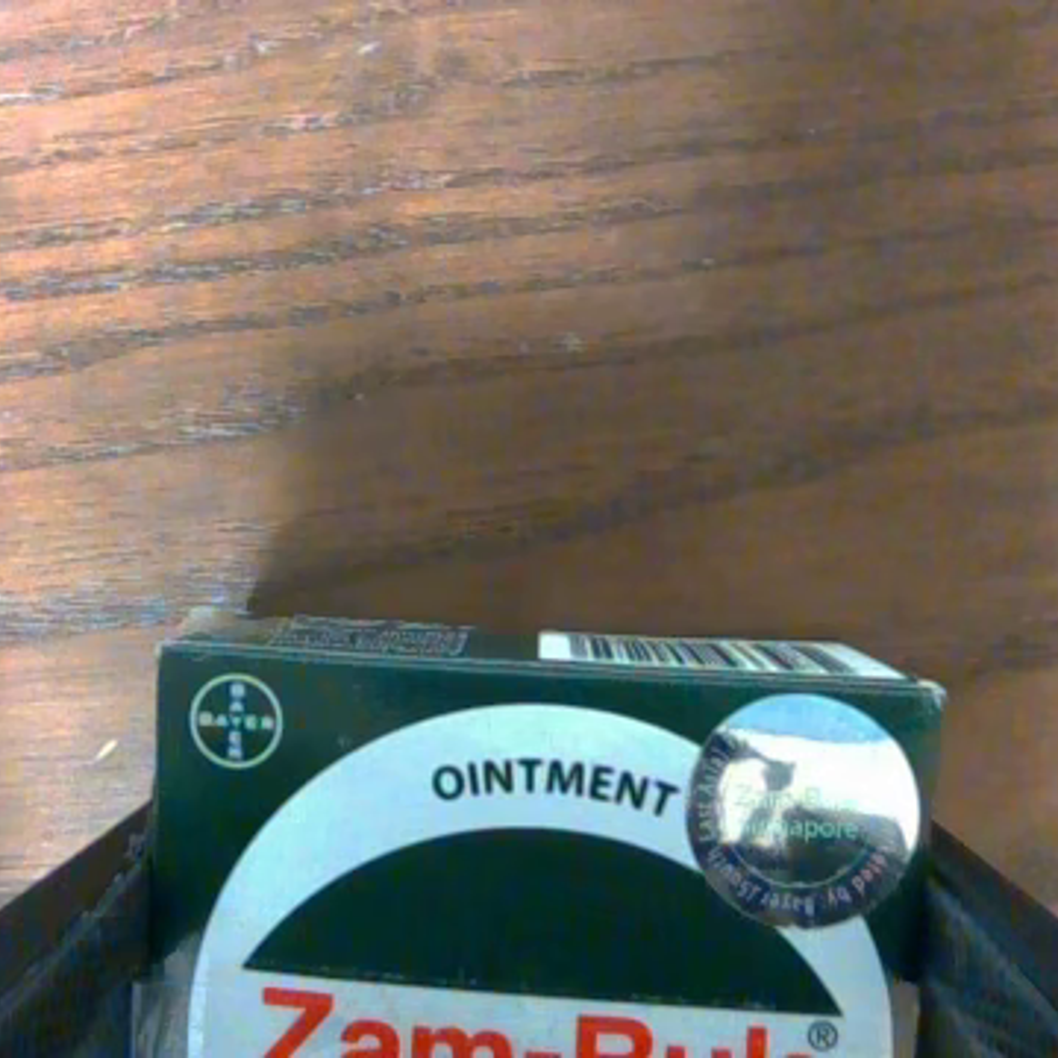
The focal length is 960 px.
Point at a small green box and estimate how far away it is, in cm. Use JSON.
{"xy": [530, 847], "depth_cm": 7.4}
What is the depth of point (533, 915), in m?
0.074
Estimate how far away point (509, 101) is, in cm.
10.2
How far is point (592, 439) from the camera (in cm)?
10.2
